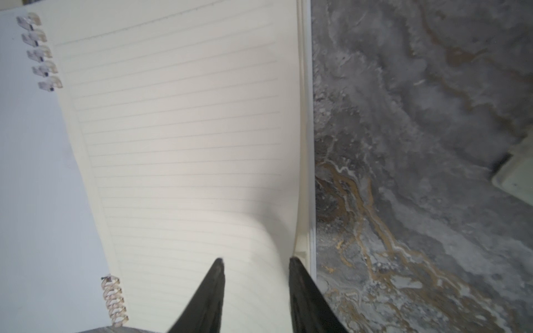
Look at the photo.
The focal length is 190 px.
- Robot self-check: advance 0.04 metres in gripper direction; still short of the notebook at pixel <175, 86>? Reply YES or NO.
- YES.
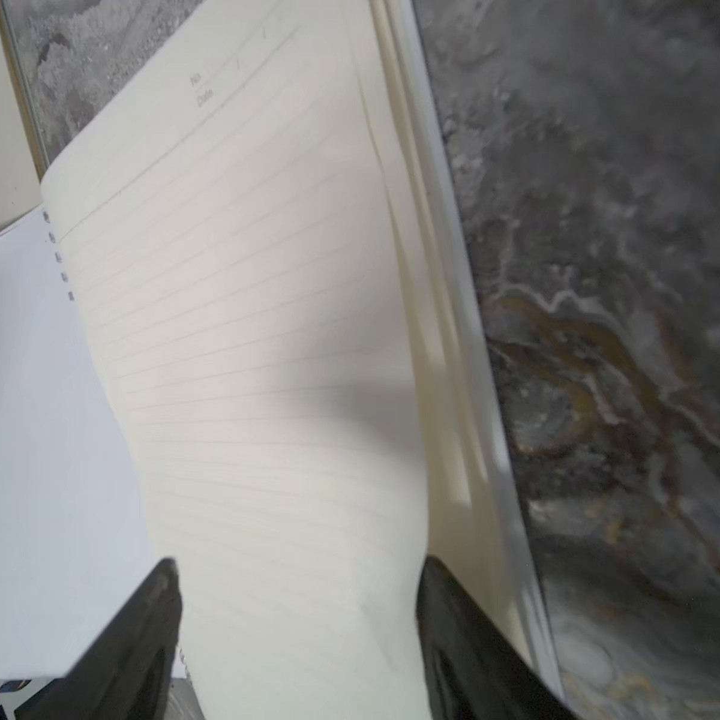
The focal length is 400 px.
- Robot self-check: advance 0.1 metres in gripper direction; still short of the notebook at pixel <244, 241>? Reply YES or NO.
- NO.
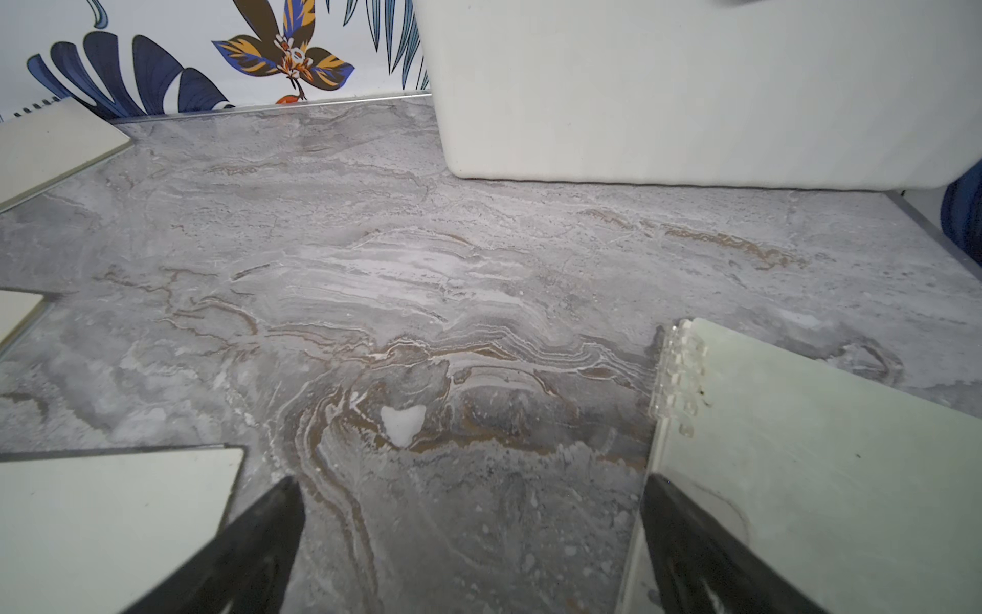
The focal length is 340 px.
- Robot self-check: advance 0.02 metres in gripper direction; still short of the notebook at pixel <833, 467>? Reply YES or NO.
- YES.
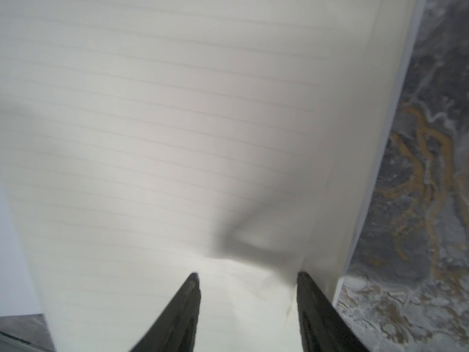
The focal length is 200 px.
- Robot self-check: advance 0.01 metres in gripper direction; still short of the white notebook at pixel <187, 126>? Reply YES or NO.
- YES.
